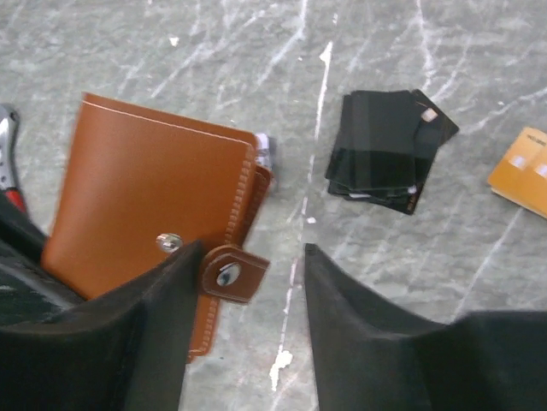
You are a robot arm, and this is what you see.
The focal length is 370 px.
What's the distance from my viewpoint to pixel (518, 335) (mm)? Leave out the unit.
33
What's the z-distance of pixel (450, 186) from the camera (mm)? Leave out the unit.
315
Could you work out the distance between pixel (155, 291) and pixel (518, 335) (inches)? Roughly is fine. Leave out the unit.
3
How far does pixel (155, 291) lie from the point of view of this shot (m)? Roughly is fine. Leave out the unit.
0.09
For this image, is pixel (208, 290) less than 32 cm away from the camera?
yes
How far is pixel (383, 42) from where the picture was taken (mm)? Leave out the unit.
349
